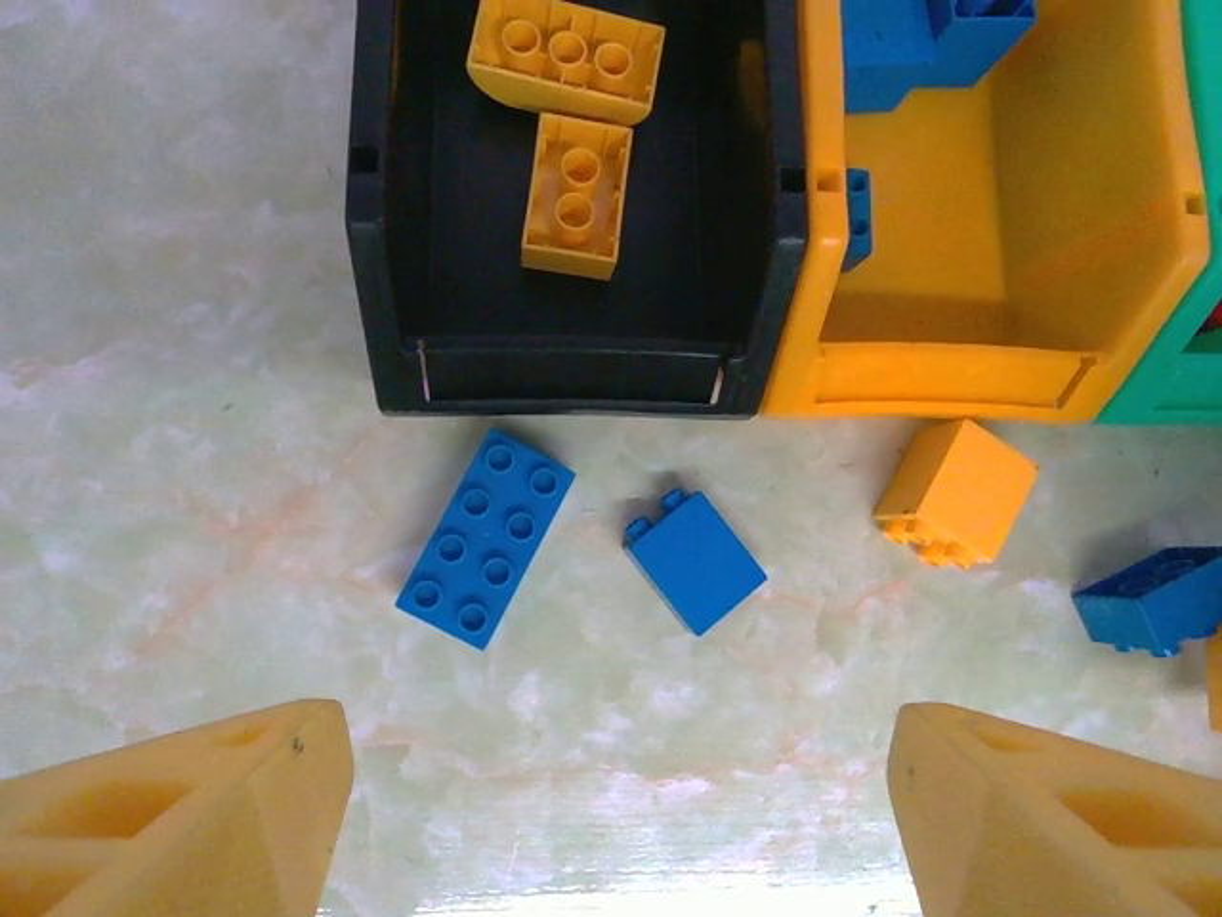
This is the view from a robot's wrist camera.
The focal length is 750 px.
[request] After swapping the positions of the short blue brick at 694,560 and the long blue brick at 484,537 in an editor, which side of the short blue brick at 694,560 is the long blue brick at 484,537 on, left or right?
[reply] Right.
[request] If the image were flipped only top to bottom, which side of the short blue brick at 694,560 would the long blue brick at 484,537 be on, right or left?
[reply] Left.
